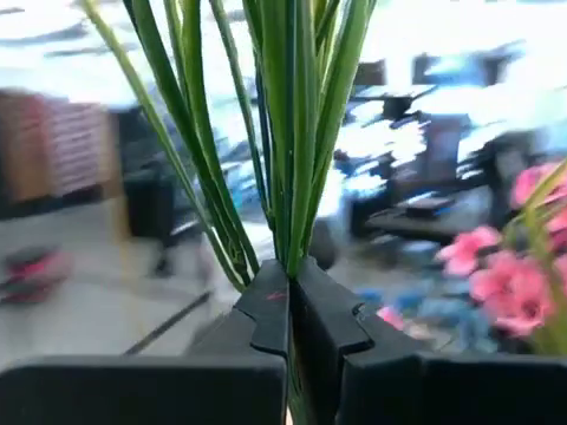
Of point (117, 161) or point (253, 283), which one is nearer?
point (253, 283)

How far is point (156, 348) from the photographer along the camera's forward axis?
2.181 m

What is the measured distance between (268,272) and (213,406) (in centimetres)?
5.9

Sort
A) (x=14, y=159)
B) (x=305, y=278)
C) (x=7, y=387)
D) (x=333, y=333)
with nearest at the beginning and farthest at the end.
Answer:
(x=7, y=387), (x=333, y=333), (x=305, y=278), (x=14, y=159)

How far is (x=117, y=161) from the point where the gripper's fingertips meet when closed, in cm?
416.3

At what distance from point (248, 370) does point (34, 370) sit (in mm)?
19

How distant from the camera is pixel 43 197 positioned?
12.079 feet

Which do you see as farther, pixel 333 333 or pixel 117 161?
pixel 117 161

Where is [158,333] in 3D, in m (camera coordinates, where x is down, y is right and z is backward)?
(0.764, -0.788, -2.346)

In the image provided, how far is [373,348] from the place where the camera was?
0.200 ft

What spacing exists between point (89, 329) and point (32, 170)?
2.082 meters

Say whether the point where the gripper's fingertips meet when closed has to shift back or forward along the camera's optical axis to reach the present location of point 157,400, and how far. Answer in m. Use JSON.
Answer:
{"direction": "back", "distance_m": 0.076}

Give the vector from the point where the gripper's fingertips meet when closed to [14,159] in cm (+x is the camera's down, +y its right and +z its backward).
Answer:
(-52.4, -257.4, -334.1)

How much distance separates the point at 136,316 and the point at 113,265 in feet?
3.581

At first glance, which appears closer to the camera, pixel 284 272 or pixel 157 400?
pixel 157 400

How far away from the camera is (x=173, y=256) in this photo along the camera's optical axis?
3534 millimetres

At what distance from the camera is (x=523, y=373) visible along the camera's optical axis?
0.036m

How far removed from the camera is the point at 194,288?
3.030 m

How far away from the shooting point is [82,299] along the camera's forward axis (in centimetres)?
277.8

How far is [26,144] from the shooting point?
3509 mm

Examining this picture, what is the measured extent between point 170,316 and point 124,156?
2047 millimetres

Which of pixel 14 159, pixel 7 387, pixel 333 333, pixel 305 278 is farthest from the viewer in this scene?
pixel 14 159

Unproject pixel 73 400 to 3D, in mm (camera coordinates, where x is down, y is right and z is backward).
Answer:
(17, -19, -33)

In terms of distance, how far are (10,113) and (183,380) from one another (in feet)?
14.153

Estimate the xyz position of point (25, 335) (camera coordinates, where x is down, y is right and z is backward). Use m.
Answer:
(0.777, -1.623, -2.259)

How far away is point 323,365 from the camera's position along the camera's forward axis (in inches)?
2.97
